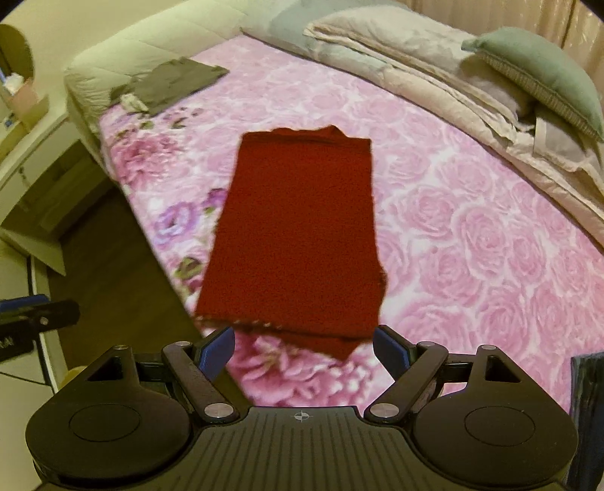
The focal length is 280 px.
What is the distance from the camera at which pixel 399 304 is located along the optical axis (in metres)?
0.406

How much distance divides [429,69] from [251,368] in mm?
786

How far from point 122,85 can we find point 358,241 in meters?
1.184

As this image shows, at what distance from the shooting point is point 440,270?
16.75 inches

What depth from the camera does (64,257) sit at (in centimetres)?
117.3

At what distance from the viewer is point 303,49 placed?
0.778 metres

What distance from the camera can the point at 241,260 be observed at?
0.421 metres

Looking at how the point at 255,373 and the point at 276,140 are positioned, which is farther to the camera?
the point at 276,140

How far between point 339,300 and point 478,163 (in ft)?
1.565

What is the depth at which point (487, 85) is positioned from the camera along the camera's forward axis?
1.559 feet

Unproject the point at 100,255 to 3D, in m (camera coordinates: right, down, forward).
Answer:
(-1.001, -0.030, 1.143)

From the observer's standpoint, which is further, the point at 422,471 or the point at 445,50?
the point at 445,50

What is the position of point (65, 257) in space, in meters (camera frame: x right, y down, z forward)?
(-1.333, -0.023, 1.174)

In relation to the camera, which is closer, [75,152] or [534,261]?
[534,261]

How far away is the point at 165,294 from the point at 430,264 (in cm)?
94.8

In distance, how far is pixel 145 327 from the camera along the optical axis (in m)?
0.955

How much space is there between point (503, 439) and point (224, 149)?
2.199ft

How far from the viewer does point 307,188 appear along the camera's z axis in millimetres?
470

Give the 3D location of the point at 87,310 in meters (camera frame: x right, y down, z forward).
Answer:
(-0.989, 0.225, 1.014)

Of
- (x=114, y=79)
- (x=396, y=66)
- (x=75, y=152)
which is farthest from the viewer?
(x=75, y=152)

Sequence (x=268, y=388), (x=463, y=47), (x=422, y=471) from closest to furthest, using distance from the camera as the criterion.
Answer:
1. (x=422, y=471)
2. (x=268, y=388)
3. (x=463, y=47)

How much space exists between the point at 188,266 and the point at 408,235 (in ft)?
1.250

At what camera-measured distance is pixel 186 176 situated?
1.871ft
